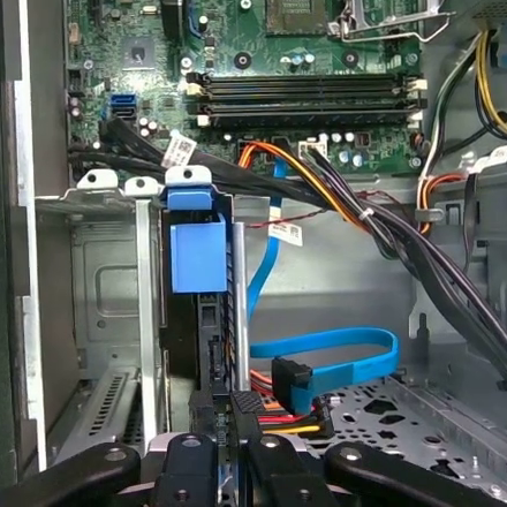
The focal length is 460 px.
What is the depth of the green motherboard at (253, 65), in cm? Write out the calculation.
Physical size ≈ 24.6 cm
Edges: (68, 65), (420, 65)
Size in the image = 420 - 68 = 352 px
Distance = focal length × physical size / size in the image = 460 × 24.6 / 352 = 32.1 cm
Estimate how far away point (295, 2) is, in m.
0.317
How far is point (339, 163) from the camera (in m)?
0.320
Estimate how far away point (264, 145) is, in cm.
28.4
